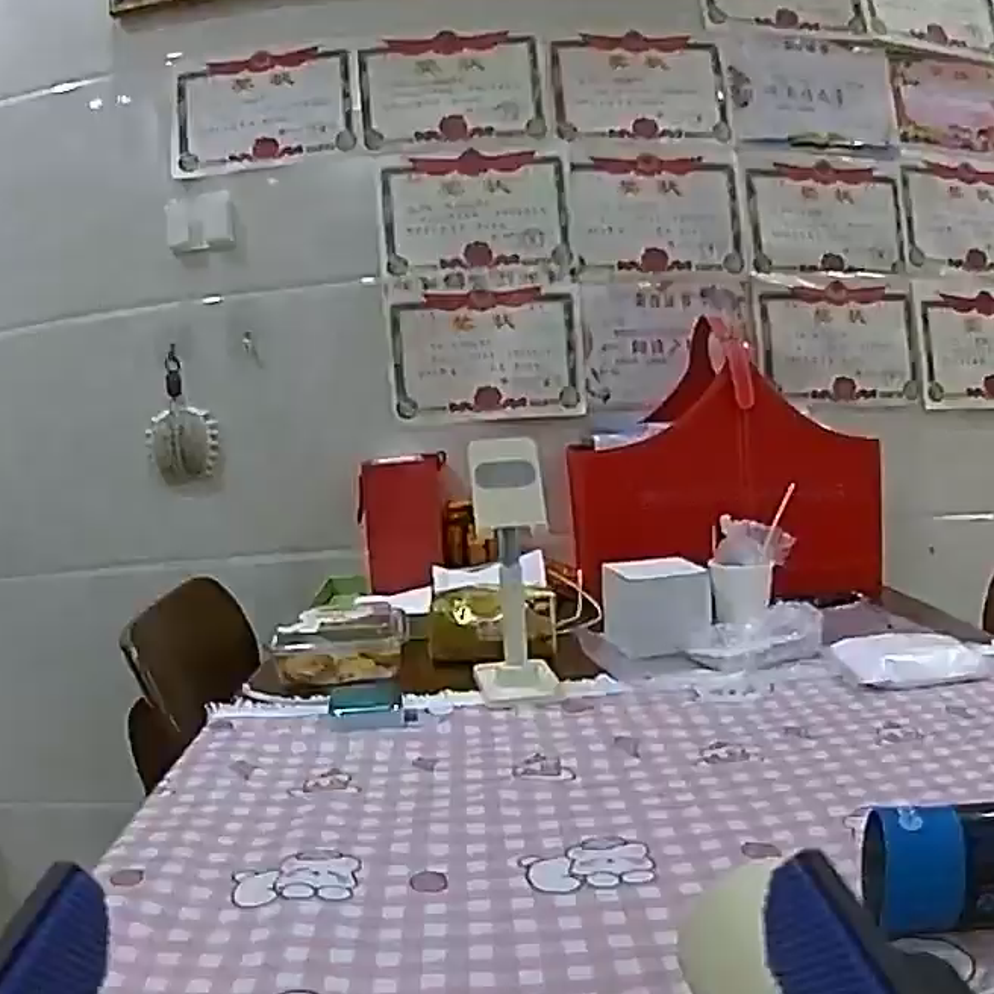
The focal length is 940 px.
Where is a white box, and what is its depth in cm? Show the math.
Location: (655, 606)
Opposite edges: (604, 609), (711, 604)
Size in pixels = √((711 − 604)² + (609 − 604)²) = 107 px
True size ≈ 11.7 cm
Distance from the camera = focal length × true size / size in pixels = 940 × 11.7 / 107 = 102.8 cm
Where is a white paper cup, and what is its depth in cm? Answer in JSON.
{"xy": [740, 585], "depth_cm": 97.6}
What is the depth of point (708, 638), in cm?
93.9
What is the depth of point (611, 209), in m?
1.268
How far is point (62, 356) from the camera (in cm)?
133.8
